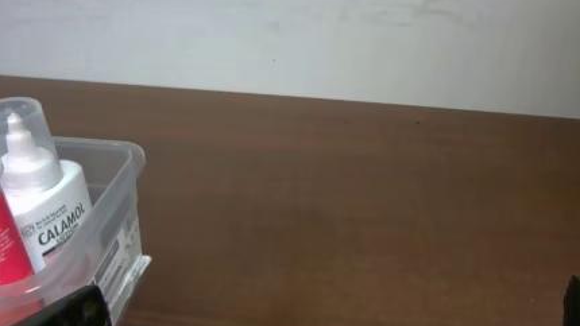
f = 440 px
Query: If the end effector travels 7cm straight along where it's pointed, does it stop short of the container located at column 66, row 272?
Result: yes
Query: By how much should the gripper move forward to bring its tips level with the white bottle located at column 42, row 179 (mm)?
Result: 129mm
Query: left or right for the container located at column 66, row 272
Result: left
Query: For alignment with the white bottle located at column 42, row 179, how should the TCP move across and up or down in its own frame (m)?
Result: 0.15m to the left, 0.04m down
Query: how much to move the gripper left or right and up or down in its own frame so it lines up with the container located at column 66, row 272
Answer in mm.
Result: 118mm to the left, 66mm down
